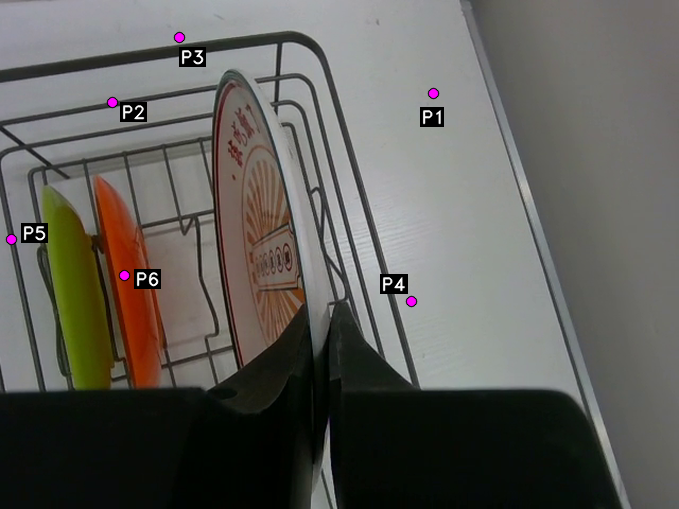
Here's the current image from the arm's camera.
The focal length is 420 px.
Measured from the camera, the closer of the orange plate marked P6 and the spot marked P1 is the orange plate marked P6.
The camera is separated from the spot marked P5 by 32.8 cm.
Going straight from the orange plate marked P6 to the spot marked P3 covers 26.8 cm.
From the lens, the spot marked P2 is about 32.4 cm away.
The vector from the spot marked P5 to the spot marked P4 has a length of 33.2 cm.
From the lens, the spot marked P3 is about 37.2 cm away.
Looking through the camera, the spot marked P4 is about 37.7 cm away.
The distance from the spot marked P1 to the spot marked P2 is 28.4 cm.
